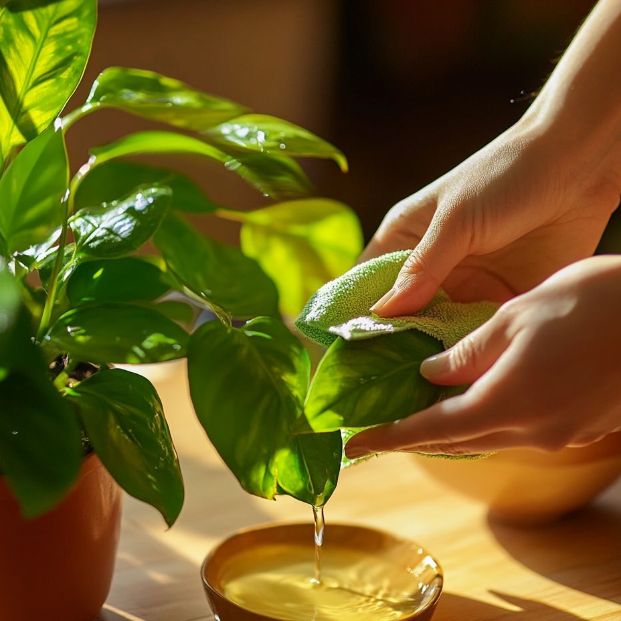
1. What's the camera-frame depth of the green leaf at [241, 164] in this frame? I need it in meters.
0.625 meters
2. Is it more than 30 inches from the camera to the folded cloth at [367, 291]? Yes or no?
no
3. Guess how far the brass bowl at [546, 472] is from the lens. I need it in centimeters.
71.8 centimeters
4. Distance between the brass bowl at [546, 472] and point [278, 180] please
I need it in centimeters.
22.2 centimeters
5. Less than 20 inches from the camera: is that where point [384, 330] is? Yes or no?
no
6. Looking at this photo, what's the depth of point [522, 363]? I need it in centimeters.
55.7 centimeters
